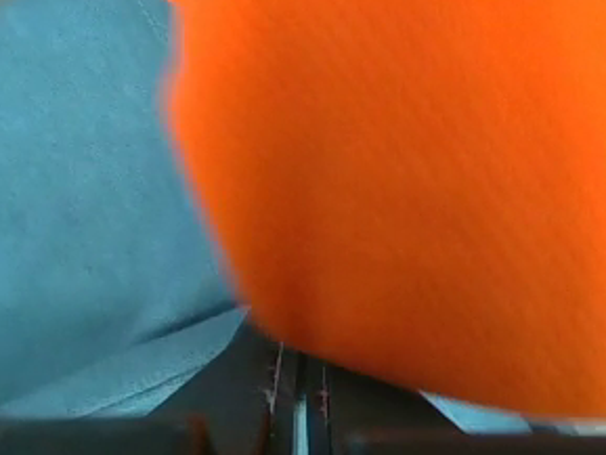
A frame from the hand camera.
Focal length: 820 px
true distance point (414, 357) to point (353, 99): 3 cm
estimated 3D distance, point (525, 7) to point (483, 290): 3 cm
camera-to-point (525, 7) distance: 8 cm
point (414, 357) camera depth: 9 cm
point (483, 290) z-depth: 9 cm
